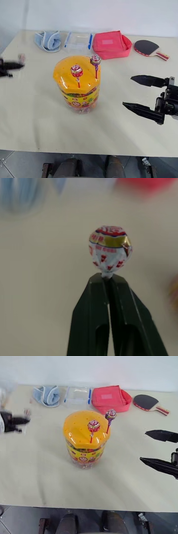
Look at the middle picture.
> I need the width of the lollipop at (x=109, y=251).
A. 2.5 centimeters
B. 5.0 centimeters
A.
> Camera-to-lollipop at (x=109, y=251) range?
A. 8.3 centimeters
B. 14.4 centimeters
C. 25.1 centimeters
A.
